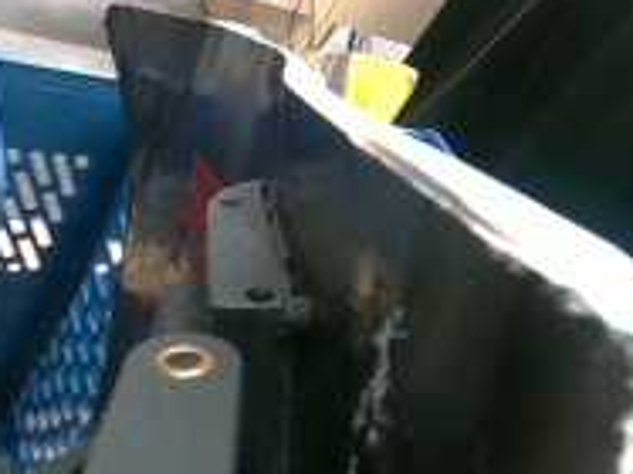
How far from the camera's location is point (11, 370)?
0.429 m

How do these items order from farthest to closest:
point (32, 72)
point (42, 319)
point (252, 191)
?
point (42, 319) → point (32, 72) → point (252, 191)

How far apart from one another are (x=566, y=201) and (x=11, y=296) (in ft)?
5.306

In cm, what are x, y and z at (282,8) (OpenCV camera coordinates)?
(-9.5, -60.7, 193.1)

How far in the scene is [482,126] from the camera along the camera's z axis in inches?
75.33

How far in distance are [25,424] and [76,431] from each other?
7.9cm

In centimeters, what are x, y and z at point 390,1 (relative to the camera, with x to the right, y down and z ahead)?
(19.3, -63.3, 199.4)

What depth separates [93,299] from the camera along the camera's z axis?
35.4 centimetres

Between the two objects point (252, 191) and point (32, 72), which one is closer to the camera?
point (252, 191)

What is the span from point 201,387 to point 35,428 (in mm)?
381

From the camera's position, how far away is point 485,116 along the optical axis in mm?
1887

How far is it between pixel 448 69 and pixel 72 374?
154.1 cm

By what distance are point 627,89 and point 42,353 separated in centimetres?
158.8

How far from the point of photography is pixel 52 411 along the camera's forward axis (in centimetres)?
38.7

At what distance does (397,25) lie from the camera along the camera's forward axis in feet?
6.808

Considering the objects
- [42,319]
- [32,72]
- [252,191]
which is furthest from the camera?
[42,319]

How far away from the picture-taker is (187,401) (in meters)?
0.068

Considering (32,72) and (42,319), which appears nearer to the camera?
(32,72)

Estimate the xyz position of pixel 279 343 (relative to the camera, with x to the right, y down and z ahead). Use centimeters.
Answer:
(-0.5, 1.2, 8.6)

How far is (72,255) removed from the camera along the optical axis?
37.1 cm

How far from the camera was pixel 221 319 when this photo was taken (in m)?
0.084

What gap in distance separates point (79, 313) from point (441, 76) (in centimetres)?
153.6
